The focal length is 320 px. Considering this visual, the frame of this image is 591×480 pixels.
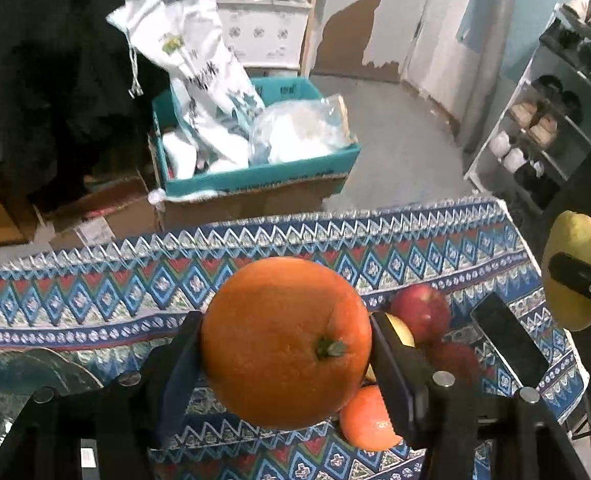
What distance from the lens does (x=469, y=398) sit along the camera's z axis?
0.063 metres

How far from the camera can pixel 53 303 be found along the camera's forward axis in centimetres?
27.5

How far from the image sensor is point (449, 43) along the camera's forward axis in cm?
133.4

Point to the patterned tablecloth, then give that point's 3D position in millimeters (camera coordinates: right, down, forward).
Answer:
(30, 299), at (-313, 73, 268)

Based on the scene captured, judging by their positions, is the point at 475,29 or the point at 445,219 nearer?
the point at 445,219

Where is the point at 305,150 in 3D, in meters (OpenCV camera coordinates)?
(0.019, -0.162, 0.549)

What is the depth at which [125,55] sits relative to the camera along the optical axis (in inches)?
15.12

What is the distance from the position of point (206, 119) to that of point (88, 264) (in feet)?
1.028

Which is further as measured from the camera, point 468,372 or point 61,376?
point 468,372

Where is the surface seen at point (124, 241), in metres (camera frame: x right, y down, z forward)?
(-0.197, 0.002, 0.326)

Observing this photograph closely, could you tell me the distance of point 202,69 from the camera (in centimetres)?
47.0

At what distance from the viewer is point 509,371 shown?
1.084 feet

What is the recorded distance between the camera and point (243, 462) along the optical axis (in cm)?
22.7

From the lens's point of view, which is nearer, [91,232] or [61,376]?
[61,376]

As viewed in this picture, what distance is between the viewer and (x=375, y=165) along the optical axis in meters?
1.150

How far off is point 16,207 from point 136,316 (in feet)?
2.202

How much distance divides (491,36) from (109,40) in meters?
1.511

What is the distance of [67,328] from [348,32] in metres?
1.729
